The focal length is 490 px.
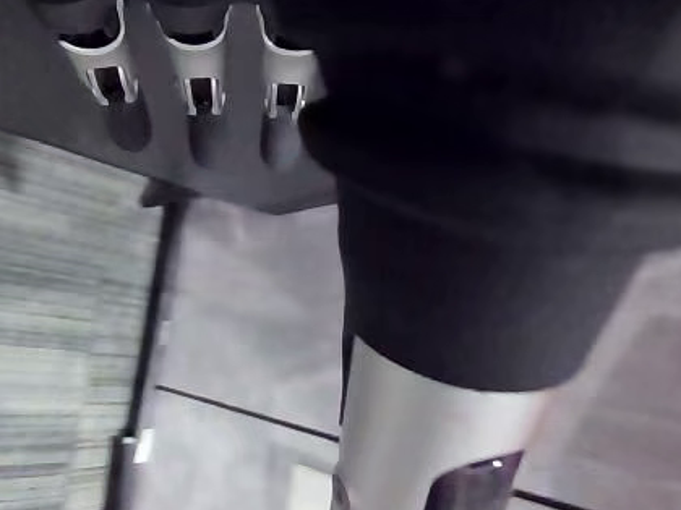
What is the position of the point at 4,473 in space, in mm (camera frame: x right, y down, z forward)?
(-373, 243, 530)

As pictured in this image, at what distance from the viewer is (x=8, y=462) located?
53.3 centimetres

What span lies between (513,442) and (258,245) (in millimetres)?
573

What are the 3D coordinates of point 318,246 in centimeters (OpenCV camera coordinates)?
(-2.5, -1.0, 55.5)

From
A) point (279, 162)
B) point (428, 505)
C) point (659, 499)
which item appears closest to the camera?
point (428, 505)

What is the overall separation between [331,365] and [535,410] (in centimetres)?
42.9

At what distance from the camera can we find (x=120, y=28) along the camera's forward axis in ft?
0.38

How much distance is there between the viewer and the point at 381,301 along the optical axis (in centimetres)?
7.0

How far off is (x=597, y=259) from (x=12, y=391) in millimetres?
643

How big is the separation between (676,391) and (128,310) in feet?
1.85

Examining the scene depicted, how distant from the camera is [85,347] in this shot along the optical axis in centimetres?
58.8

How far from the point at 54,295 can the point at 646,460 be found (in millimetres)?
584

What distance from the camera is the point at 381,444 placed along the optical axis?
0.287ft

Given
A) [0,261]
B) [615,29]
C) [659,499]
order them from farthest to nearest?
[0,261], [659,499], [615,29]

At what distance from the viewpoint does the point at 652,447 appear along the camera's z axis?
0.961 ft

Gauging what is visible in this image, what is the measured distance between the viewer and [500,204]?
53 millimetres

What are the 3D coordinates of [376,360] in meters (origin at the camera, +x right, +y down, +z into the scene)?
(0.006, 0.016, 0.078)

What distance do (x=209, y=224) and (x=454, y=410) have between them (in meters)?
0.68

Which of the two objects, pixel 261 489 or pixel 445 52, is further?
pixel 261 489

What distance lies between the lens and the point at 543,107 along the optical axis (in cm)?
4.7

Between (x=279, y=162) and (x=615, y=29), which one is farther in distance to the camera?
(x=279, y=162)

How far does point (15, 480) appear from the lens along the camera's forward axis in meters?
0.54

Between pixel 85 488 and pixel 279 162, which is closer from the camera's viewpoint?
pixel 279 162
